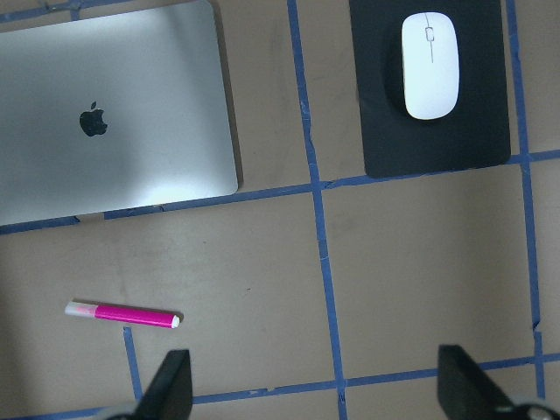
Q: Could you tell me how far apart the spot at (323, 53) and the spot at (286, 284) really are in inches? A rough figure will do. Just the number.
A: 11
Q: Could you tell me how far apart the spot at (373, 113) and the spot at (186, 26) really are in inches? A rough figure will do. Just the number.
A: 9
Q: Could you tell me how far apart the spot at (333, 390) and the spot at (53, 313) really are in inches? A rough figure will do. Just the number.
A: 14
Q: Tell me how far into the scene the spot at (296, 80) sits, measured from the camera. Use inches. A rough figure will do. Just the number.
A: 18
